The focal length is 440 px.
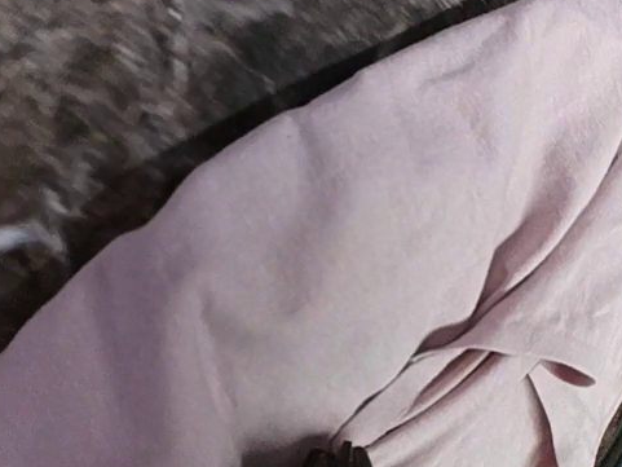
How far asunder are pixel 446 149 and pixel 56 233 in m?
0.08

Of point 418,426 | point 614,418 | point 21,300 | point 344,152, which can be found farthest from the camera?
point 614,418

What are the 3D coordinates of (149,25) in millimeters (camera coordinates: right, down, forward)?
(-28, -35, 66)

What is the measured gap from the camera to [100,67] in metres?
0.06

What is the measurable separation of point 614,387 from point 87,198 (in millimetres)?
196

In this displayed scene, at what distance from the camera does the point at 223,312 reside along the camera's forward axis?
0.245 feet

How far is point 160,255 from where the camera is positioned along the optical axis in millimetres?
70

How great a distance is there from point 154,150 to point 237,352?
0.04 metres

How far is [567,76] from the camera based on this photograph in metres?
0.10

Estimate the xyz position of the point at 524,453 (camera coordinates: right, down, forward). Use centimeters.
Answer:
(7.5, 7.9, 13.2)

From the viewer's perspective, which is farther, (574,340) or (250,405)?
(574,340)

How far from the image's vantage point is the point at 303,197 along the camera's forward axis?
8.0cm

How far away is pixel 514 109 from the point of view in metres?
0.10

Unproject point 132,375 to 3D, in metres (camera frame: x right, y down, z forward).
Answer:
(-0.030, 0.024, 0.068)

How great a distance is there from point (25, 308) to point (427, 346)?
85 millimetres

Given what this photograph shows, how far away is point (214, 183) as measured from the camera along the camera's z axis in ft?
0.24

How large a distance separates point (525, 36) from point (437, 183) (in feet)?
0.16

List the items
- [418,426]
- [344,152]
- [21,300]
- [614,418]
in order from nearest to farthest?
1. [21,300]
2. [344,152]
3. [418,426]
4. [614,418]

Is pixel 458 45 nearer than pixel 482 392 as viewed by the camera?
Yes

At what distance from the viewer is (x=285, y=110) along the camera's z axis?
0.08m

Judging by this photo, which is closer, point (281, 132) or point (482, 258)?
point (281, 132)

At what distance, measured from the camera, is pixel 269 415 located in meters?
0.08
